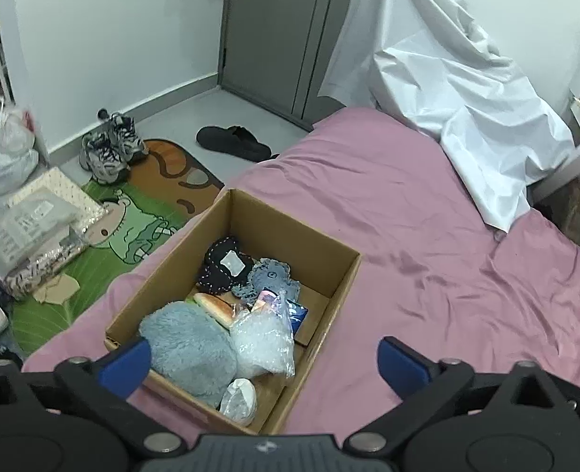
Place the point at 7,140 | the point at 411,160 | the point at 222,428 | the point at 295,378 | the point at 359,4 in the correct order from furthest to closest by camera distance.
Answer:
the point at 7,140, the point at 359,4, the point at 411,160, the point at 295,378, the point at 222,428

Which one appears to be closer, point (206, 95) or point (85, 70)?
point (85, 70)

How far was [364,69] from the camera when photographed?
778mm

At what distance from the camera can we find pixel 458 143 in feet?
2.178

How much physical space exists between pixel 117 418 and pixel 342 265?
30.7cm

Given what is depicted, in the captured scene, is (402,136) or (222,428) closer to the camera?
(222,428)

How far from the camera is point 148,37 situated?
112.4 centimetres

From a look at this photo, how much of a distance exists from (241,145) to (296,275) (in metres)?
0.945

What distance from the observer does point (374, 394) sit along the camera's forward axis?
33.6 centimetres

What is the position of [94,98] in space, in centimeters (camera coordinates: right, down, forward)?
(-71.7, -52.9, 109.0)

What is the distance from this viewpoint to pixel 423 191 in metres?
0.566

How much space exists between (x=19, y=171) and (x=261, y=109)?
3.506 feet

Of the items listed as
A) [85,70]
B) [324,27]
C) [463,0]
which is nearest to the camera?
[463,0]

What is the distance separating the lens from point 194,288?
1.235 feet

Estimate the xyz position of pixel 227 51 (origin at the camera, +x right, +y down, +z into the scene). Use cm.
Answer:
(-28.2, -88.4, 148.4)

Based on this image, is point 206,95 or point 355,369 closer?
point 355,369

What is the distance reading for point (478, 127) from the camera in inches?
27.75

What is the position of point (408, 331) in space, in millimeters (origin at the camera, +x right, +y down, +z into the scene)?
(142, 112, 389)

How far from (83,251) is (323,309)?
793 millimetres

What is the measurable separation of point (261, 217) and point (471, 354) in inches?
12.01

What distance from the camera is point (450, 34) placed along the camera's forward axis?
27.81 inches

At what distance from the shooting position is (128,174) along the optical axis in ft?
3.526

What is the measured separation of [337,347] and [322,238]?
123mm
